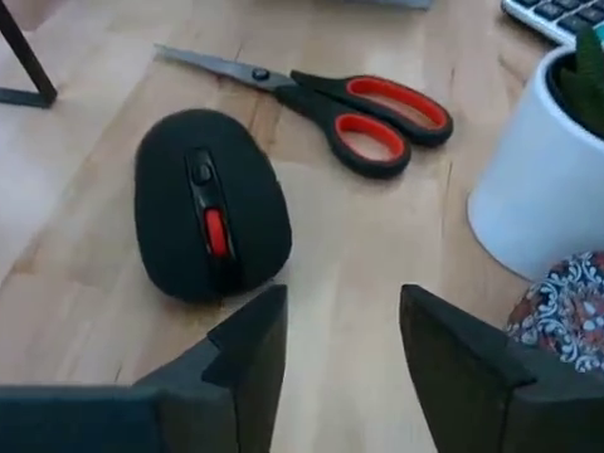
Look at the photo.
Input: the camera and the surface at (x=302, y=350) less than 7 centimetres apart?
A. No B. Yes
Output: A
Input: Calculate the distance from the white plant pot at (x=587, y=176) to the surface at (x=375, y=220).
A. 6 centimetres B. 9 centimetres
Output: B
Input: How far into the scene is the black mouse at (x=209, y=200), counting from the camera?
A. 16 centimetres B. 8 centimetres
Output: A
